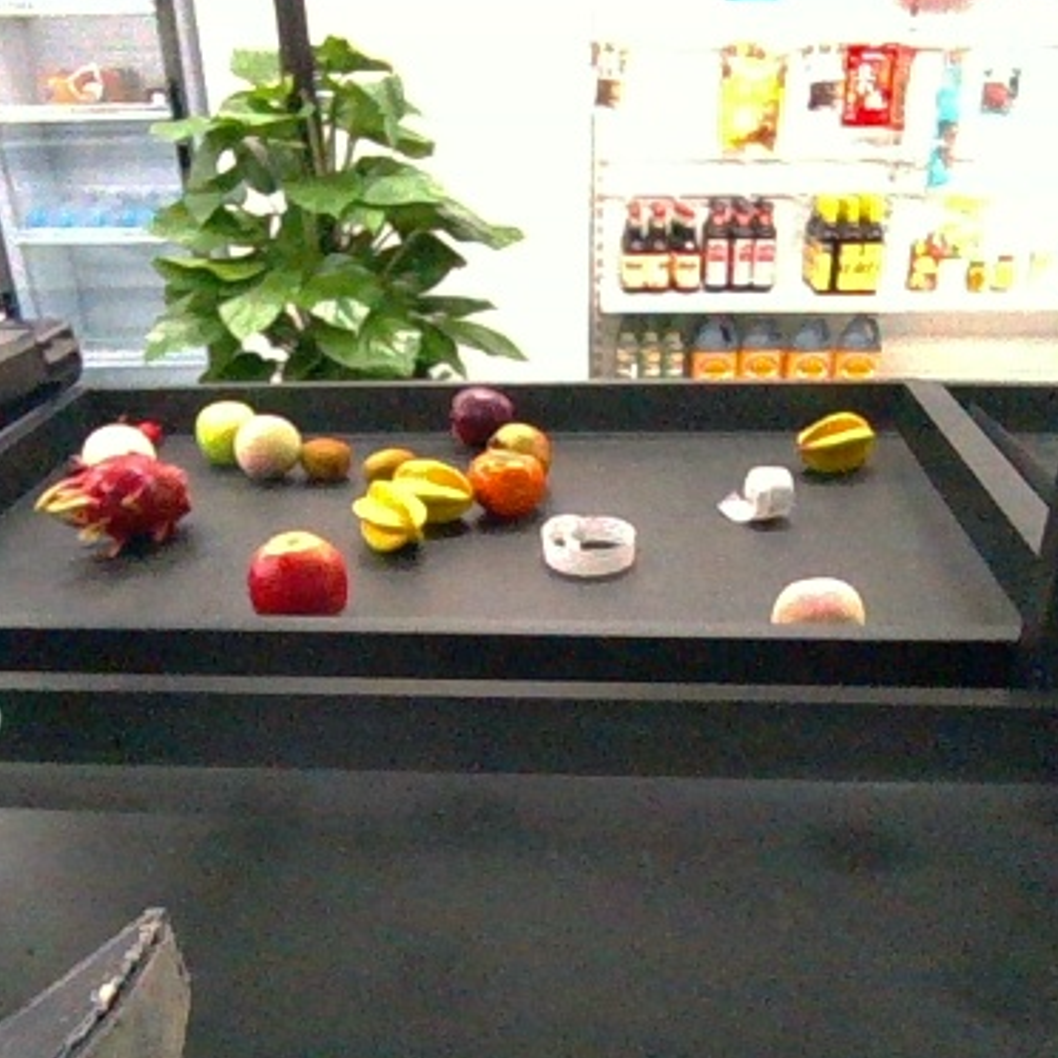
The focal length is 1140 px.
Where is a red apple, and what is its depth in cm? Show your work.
Location: (297, 570)
Endpoints: (248, 573), (345, 573)
Span in pixels = 345 − 248 = 97 px
True span ≈ 8.6 cm
Distance from the camera = focal length × true span / span in pixels = 1140 × 8.6 / 97 = 101.1 cm
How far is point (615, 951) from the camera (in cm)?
69.6
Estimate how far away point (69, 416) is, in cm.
154.3
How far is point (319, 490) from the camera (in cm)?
137.9
